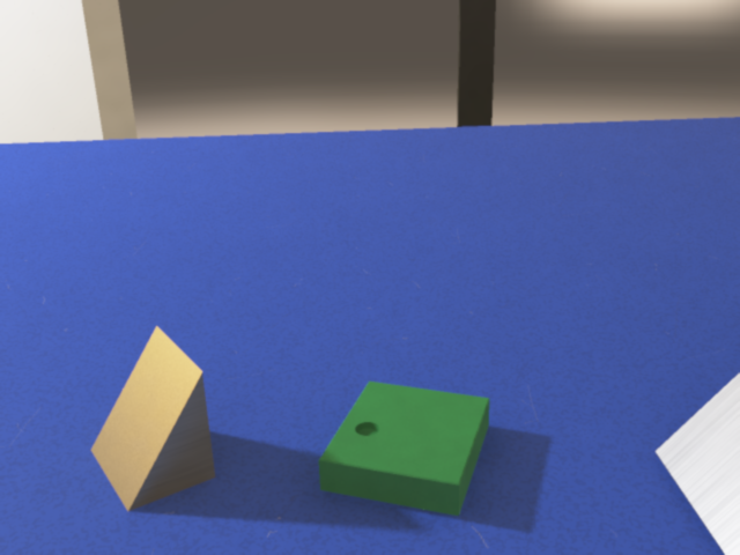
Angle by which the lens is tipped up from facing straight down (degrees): 67
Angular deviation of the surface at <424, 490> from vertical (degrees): 0
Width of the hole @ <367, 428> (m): 0.01
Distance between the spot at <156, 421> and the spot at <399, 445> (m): 0.10
